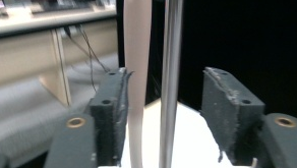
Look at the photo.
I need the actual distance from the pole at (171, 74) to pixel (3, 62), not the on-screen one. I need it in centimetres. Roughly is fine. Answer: about 145 centimetres
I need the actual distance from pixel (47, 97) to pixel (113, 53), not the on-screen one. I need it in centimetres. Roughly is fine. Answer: about 68 centimetres
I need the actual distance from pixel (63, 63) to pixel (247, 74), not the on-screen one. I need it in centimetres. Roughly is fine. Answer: about 124 centimetres
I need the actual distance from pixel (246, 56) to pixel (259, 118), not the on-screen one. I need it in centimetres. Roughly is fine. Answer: about 118 centimetres
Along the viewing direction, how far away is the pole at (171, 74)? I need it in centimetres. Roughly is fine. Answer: about 22 centimetres
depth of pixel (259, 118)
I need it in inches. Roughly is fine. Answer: about 3 inches
